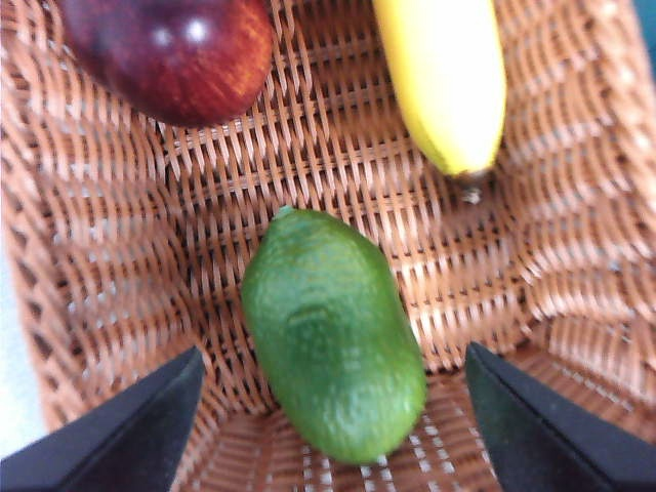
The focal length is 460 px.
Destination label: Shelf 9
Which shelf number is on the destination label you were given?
The label says shelf 9.
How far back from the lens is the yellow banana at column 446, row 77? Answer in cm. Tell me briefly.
I'd say 15.3 cm.
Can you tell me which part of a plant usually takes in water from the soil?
The roots
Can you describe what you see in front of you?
I see a brown woven basket holding a green fruit, a shiny dark red fruit and a yellow fruit, with two dark gripper fingers at the bottom.
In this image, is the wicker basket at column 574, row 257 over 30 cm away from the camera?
no
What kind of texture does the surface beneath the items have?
It has a woven texture made of thin brown strands.
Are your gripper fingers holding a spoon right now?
No, there is no spoon between my gripper fingers.
